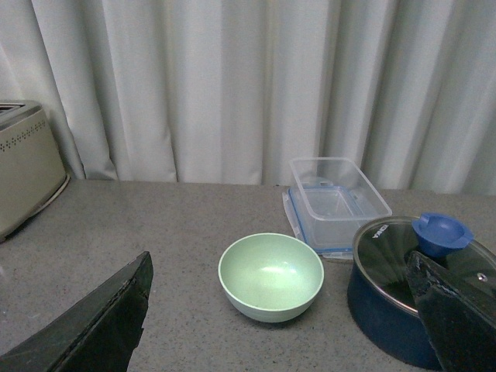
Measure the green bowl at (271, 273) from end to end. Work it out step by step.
Real size ≈ 13.0 cm
Opposite edges: (219, 277), (323, 277)
Size in pixels = 323 - 219 = 104 px
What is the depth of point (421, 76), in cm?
56.5
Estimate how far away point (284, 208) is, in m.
0.60
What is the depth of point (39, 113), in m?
0.60
